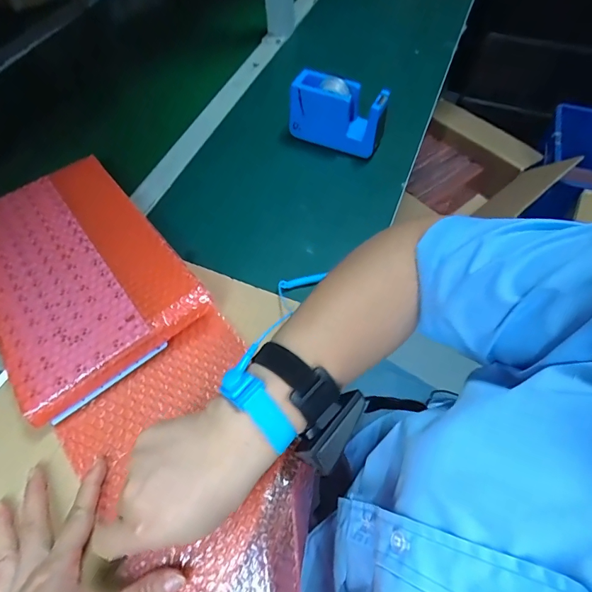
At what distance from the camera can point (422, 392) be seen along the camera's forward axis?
60.4 cm

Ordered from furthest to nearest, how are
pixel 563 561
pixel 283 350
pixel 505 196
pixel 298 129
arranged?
1. pixel 505 196
2. pixel 298 129
3. pixel 283 350
4. pixel 563 561

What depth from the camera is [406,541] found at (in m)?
0.234

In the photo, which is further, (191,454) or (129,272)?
(129,272)

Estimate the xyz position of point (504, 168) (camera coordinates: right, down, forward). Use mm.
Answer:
(696, -426, 1326)

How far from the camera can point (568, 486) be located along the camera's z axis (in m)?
0.191

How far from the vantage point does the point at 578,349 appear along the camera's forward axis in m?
0.219

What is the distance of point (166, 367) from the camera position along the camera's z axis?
15.82 inches

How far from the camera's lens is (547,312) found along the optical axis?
0.791 ft

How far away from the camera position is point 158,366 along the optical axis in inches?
15.82

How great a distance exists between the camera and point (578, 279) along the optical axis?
8.98 inches

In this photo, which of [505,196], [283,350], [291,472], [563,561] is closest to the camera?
[563,561]

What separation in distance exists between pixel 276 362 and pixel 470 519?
6.02 inches

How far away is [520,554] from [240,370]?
194 mm

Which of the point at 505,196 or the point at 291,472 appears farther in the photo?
the point at 505,196

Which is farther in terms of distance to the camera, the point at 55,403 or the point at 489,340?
the point at 55,403

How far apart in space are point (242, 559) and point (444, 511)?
17.3cm

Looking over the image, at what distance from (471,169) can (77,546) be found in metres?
1.448

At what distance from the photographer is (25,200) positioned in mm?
503

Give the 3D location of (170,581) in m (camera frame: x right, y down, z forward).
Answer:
(-0.095, 0.215, 0.299)

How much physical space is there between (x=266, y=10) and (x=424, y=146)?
863mm

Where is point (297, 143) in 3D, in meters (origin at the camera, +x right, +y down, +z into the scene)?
(0.003, -0.229, 0.595)

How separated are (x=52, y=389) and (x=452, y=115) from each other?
147.3 cm
